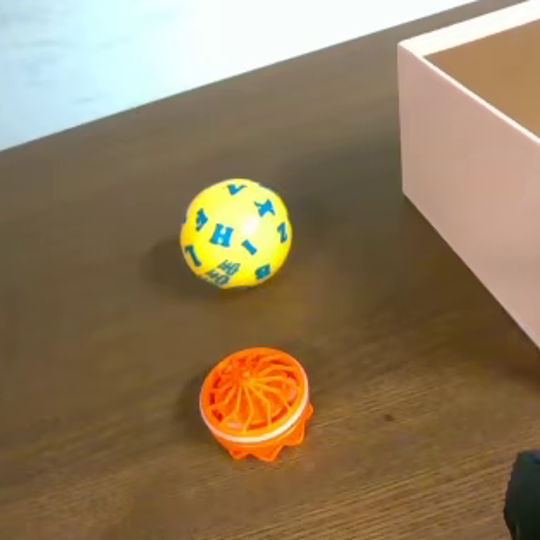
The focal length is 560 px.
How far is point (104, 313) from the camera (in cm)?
36.2
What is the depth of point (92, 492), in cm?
26.9
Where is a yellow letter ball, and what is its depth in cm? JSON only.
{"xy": [236, 231], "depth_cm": 30.3}
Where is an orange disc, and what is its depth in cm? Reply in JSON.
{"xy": [255, 399], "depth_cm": 25.4}
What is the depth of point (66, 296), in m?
0.385
